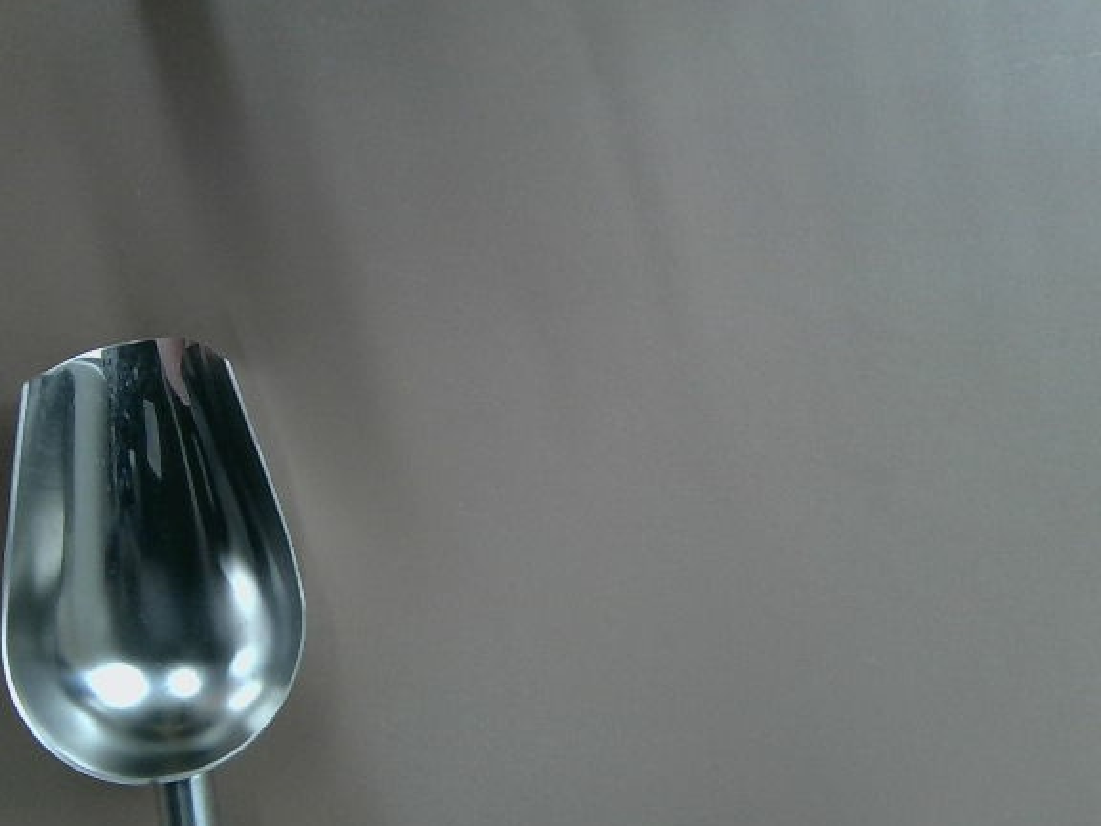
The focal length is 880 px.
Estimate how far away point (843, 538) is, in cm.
34.7
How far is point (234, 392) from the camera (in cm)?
31.6
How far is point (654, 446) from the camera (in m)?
0.339
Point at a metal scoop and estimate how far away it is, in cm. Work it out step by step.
Location: (151, 618)
Endpoints: (2, 626), (302, 626)
Span in the image = 302 - 2 = 300 px
Real span ~ 9.7 cm
Distance from the camera = focal length * real span / span in the image = 880 * 9.7 / 300 = 28.5 cm
